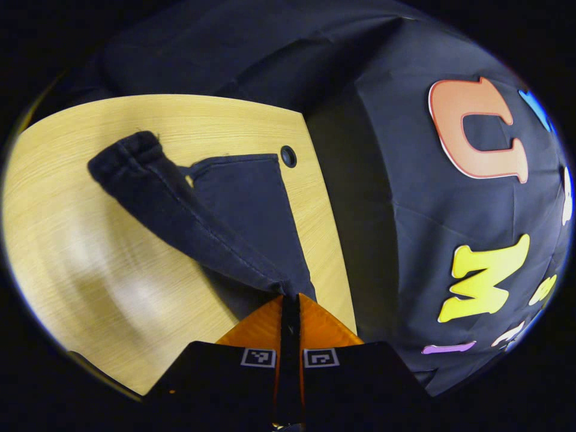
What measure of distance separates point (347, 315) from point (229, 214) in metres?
0.602

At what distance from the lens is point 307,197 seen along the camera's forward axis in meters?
0.420

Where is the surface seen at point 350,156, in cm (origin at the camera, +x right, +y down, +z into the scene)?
(14.3, -15.6, 40.4)

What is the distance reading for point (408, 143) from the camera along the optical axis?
0.309 metres

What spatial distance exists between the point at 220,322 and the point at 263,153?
318mm

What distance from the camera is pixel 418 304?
412 mm

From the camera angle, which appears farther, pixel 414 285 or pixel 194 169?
pixel 414 285

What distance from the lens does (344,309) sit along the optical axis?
1.812 feet

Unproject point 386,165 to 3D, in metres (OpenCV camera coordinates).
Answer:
(0.209, -0.124, 0.352)

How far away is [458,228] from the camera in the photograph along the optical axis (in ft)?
0.995

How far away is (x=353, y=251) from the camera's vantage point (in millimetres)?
508

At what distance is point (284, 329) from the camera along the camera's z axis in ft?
0.278

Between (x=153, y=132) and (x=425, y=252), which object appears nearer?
(x=153, y=132)

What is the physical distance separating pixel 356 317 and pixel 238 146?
0.769 m

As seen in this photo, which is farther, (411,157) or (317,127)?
(317,127)

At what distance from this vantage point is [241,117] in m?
0.284

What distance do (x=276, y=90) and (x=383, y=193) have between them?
1.394ft
